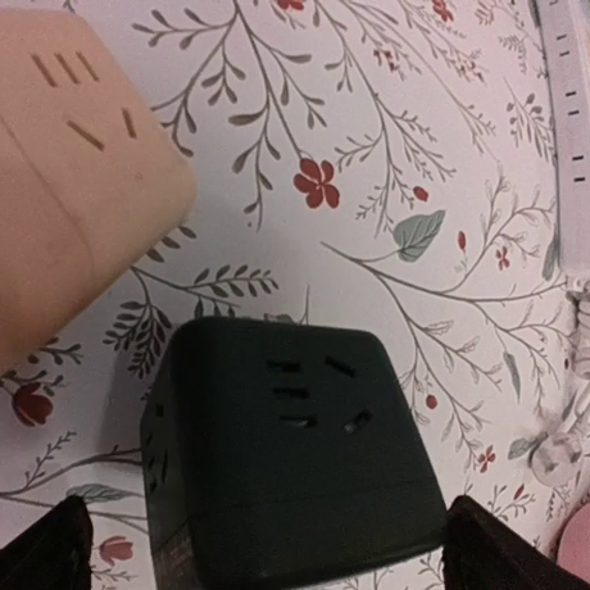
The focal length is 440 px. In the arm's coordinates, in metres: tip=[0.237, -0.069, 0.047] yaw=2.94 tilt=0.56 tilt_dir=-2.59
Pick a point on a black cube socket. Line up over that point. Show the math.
Black cube socket: at (289, 475)
Going straight down, the gripper lands at: (268, 528)
Gap right in the picture ≈ -0.004 m
Gap up in the picture ≈ 0.023 m
Picture right, in the arm's axes = (cos(yaw), sin(yaw)) = (cos(2.94), sin(2.94)) = (-0.980, 0.200)
Picture up, in the arm's axes = (-sin(yaw), cos(yaw)) = (-0.200, -0.980)
Move = gap right · picture right + gap up · picture up = -0.004 · (-0.980, 0.200) + 0.023 · (-0.200, -0.980) = (-0.001, -0.023) m
New position = tip + move = (0.237, -0.069) + (-0.001, -0.023) = (0.236, -0.092) m
Length of the move = √((-0.001)² + (-0.023)²) = 0.023 m
Lined up to begin with (within 0.02 m)? 0.023 ≥ 0.02, so no
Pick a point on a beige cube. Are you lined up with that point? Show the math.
Beige cube: at (21, 176)
Going straight down, the gripper lands at: (268, 528)
Gap right in the picture ≈ -0.045 m
Gap up in the picture ≈ 0.071 m
Picture right, in the arm's axes = (cos(yaw), sin(yaw)) = (cos(2.94), sin(2.94)) = (-0.980, 0.200)
Picture up, in the arm's axes = (-sin(yaw), cos(yaw)) = (-0.200, -0.980)
Move = gap right · picture right + gap up · picture up = -0.045 · (-0.980, 0.200) + 0.071 · (-0.200, -0.980) = (0.030, -0.079) m
New position = tip + move = (0.237, -0.069) + (0.030, -0.079) = (0.267, -0.148) m
Length of the move = √(0.030² + (-0.079)²) = 0.085 m
Lined up (within 0.02 m)? 0.085 ≥ 0.02, so no
